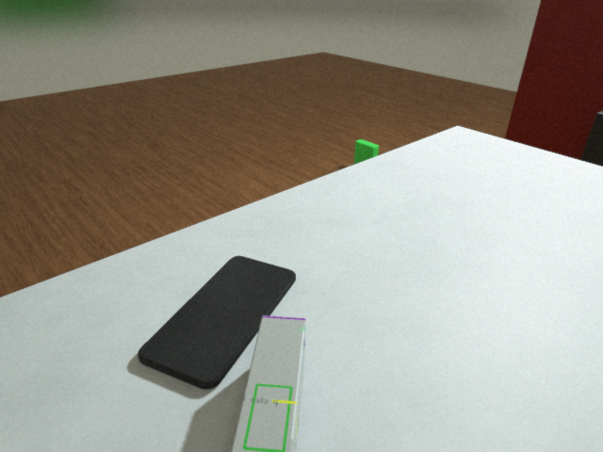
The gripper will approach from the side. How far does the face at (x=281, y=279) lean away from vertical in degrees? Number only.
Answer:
90
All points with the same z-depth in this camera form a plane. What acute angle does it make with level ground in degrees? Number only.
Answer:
59
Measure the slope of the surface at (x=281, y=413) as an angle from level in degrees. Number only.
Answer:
0
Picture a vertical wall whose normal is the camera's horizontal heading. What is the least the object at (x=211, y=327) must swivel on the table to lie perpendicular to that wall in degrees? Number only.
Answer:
24
